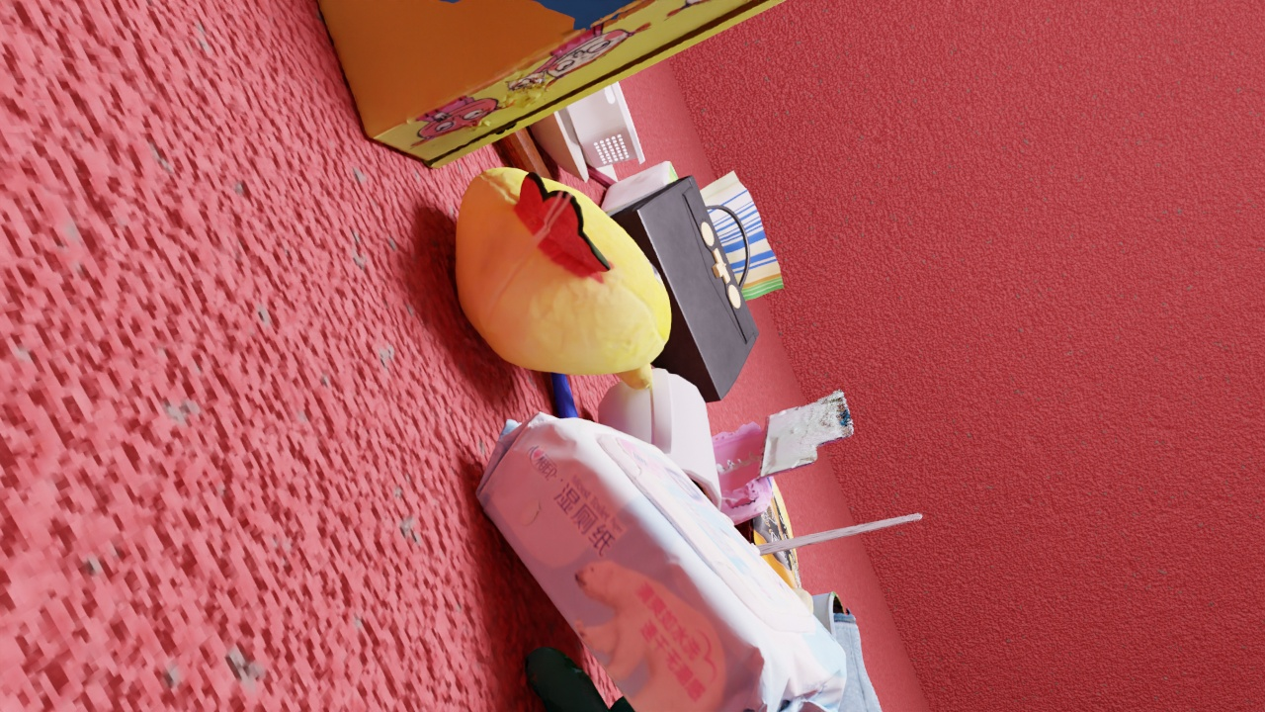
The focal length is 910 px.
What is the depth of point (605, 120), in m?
0.822
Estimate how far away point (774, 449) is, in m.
0.769
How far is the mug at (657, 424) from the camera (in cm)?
58.1
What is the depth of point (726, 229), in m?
0.884
